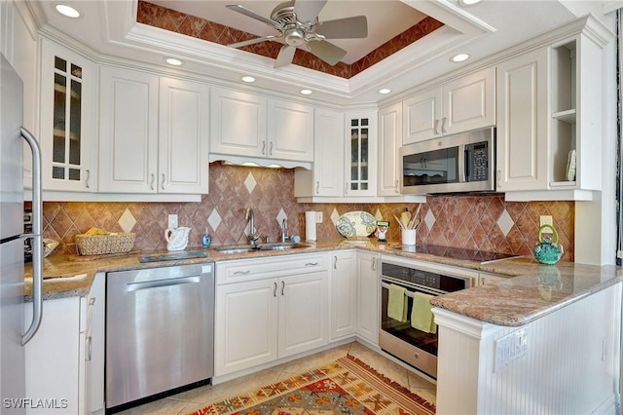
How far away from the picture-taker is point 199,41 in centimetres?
223

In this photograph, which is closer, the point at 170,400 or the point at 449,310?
the point at 449,310

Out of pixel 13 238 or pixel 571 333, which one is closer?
pixel 13 238

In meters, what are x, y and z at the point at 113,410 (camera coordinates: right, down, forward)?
(-1.26, 1.29, 2.05)

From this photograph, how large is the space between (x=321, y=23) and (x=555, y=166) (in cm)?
168

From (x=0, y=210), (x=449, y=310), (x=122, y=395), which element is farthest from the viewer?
(x=122, y=395)

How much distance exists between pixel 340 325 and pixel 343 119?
80.1 inches

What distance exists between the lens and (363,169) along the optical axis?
11.0ft

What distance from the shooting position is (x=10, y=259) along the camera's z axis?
1022 millimetres

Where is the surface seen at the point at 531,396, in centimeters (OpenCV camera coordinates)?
(94, 81, 138)

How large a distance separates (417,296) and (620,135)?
1.65 meters

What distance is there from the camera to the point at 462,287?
2.14 metres

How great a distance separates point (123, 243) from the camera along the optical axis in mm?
2293

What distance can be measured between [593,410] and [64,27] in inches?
147

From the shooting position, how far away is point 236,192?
305 cm

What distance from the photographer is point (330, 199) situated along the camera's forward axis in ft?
10.8

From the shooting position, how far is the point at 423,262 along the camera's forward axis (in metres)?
2.40

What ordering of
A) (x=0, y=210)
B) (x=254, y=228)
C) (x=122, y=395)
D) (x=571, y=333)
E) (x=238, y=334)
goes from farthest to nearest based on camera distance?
1. (x=254, y=228)
2. (x=238, y=334)
3. (x=122, y=395)
4. (x=571, y=333)
5. (x=0, y=210)

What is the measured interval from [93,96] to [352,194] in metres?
2.32

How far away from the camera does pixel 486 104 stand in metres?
2.32

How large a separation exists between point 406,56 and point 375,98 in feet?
2.52

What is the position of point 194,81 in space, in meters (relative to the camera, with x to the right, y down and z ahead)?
(-0.93, -1.00, 2.55)

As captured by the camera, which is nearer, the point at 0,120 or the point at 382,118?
the point at 0,120
